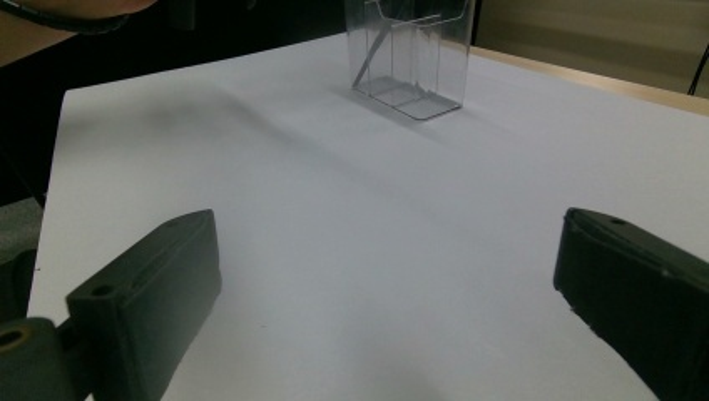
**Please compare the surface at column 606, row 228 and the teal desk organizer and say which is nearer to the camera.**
I don't see the teal desk organizer anywhere in the frame.

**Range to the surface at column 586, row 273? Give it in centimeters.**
7.7 cm

